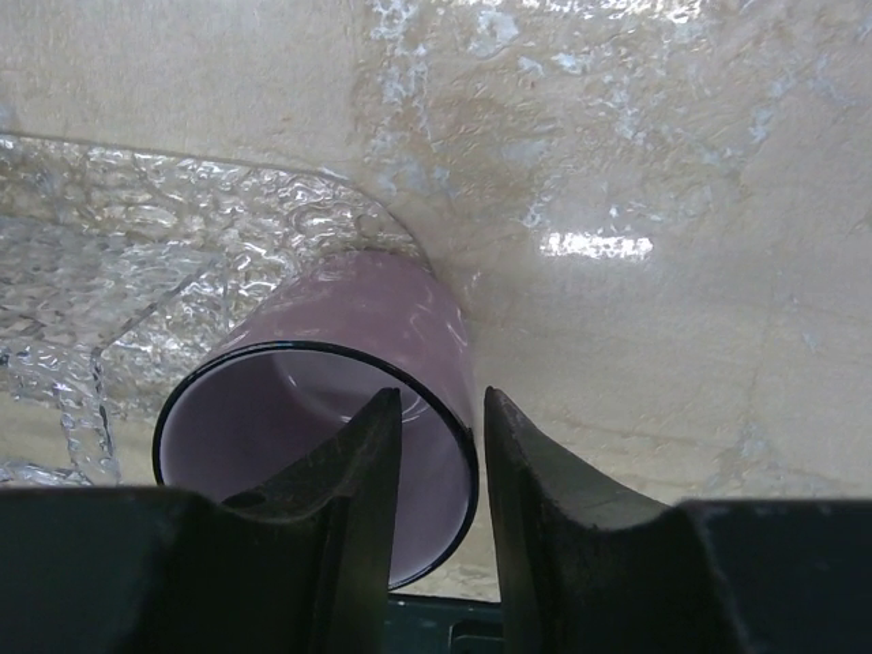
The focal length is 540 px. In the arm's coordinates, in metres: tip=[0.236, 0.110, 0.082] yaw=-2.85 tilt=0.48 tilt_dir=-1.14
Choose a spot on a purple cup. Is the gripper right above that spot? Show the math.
Purple cup: at (368, 320)
Going straight down, the gripper lands at: (445, 375)
Offset right in the picture ~ -0.021 m
Offset up in the picture ~ 0.022 m
Picture right, in the arm's axes = (cos(yaw), sin(yaw)) = (cos(-2.85), sin(-2.85)) = (-0.958, -0.287)
Picture up, in the arm's axes = (-sin(yaw), cos(yaw)) = (0.287, -0.958)
Move = offset right * picture right + offset up * picture up = -0.021 * (-0.958, -0.287) + 0.022 * (0.287, -0.958) = (0.026, -0.015) m
Goal = tip + move = (0.236, 0.110) + (0.026, -0.015) = (0.262, 0.095) m
Length of the move = sqrt(0.026**2 + (-0.015)**2) = 0.030 m
Lined up (within 0.02 m)? 0.030 >= 0.02, so no
